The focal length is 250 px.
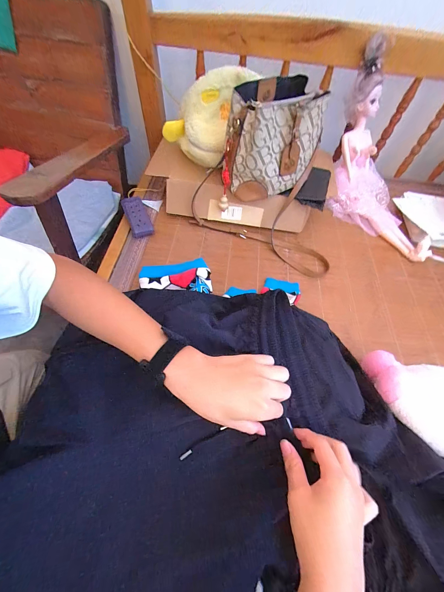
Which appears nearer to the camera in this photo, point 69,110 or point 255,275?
point 255,275

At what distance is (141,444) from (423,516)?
0.352 metres

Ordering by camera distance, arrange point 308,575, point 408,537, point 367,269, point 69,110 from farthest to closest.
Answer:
point 69,110, point 367,269, point 408,537, point 308,575

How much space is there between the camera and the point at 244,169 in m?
0.535

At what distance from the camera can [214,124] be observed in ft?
1.937

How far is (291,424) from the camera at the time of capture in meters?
0.336

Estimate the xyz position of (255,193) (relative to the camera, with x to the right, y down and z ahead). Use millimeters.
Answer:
(80, -242, 583)

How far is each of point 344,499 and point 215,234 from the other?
56.1cm

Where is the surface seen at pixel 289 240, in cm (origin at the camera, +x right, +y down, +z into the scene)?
(17.6, -14.6, 64.2)

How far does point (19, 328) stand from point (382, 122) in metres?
0.964

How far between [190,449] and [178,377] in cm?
14.0

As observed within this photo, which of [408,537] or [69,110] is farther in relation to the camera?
[69,110]

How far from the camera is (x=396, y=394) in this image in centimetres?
33.8

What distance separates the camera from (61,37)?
0.647 meters

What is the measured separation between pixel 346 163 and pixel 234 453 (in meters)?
0.771

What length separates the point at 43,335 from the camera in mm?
805

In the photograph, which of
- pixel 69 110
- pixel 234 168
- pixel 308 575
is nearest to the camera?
pixel 308 575

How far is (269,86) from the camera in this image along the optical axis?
52.2cm

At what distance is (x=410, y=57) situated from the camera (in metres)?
0.593

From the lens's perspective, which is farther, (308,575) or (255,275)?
(255,275)

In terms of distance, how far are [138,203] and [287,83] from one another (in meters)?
0.434

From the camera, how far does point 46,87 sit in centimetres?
71.6

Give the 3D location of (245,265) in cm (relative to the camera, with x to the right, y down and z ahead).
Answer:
(5.8, -7.4, 59.0)
